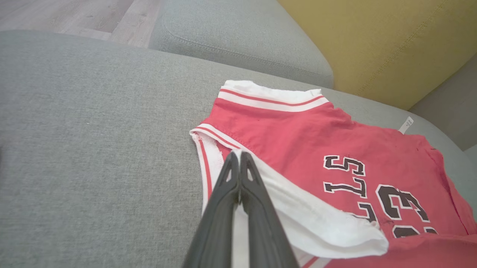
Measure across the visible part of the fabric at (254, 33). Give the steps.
Real span ≈ 50.4 cm
Opposite edges: (160, 12), (316, 47)
Span in pixels = √((316 − 160)² + (47 − 12)²) = 160 px
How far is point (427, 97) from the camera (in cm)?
62.0
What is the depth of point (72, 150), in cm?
14.7
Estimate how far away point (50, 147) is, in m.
0.143
